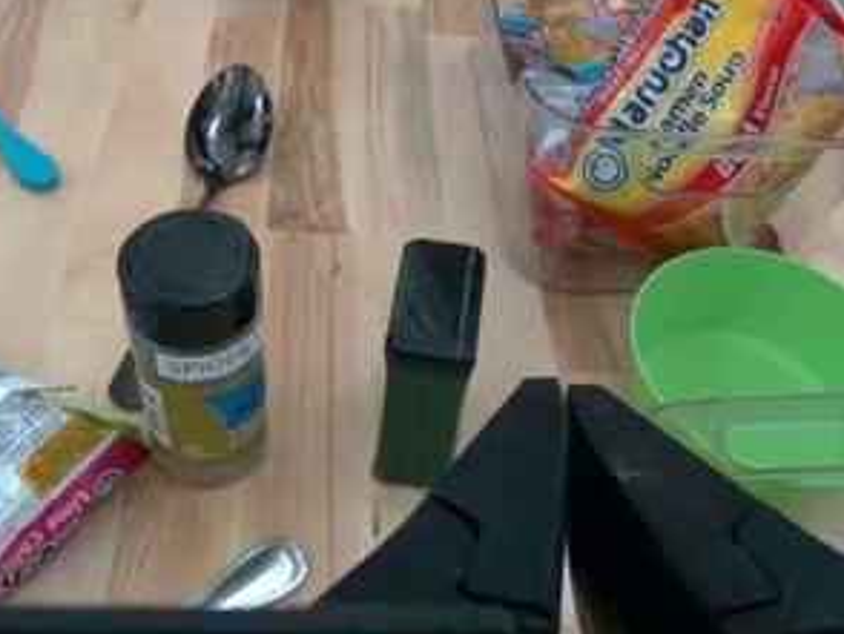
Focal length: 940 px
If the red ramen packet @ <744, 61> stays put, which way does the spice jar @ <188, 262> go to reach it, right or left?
right

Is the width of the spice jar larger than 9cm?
no

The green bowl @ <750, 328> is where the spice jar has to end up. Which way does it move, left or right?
right

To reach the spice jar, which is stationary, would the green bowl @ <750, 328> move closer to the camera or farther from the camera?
closer

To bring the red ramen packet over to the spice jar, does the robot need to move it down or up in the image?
down

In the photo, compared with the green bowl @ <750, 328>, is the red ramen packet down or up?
up

